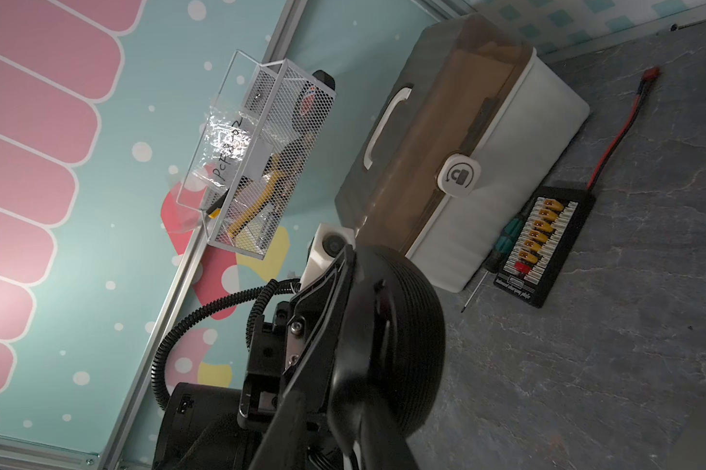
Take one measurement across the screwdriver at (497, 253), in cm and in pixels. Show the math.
Real span ≈ 16.0 cm
Opposite edges: (463, 311), (521, 215)
Span in pixels = √((521 - 463)² + (311 - 215)²) = 112 px
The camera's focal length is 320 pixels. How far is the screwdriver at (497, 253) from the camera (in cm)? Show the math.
Distance = focal length × real span / span in pixels = 320 × 16.0 / 112 = 45.7 cm
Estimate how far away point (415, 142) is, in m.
0.424
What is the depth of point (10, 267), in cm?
54.3
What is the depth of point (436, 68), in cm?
41.1
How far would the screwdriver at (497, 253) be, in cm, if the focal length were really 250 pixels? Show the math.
Distance = focal length × real span / span in pixels = 250 × 16.0 / 112 = 35.7 cm
